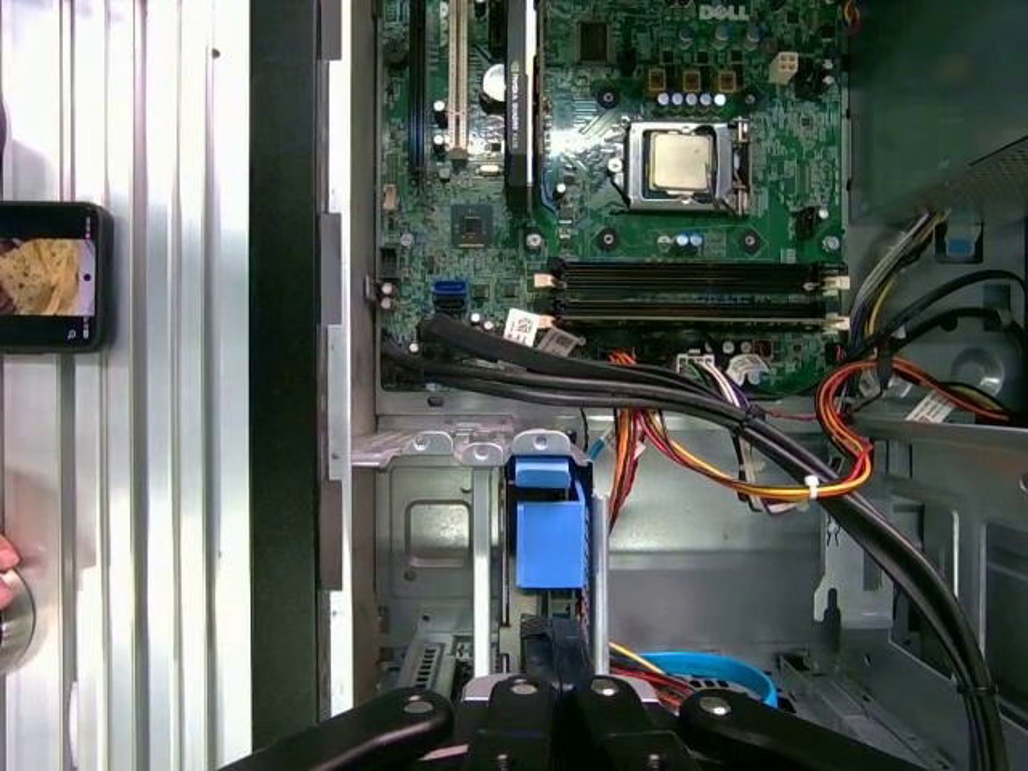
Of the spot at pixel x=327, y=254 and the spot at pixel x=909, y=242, the spot at pixel x=909, y=242 is lower.
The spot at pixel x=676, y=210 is 19 mm above the table.
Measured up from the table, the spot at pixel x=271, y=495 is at 172 mm.
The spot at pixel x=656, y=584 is 0 mm above the table.
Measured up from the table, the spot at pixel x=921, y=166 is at 65 mm.
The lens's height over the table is 347 mm.
